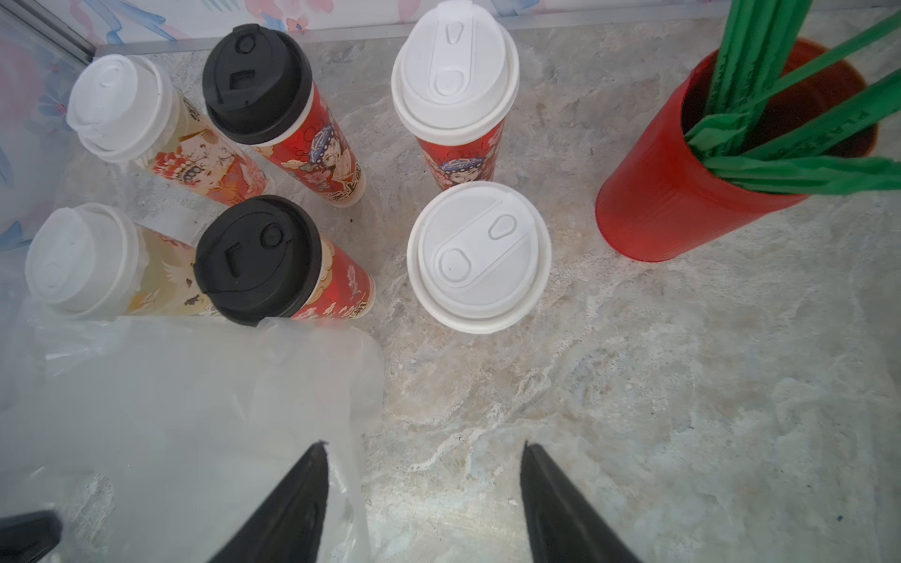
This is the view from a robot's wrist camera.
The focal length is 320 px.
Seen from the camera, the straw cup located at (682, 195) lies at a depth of 224 mm.
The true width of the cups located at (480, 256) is 90 mm.
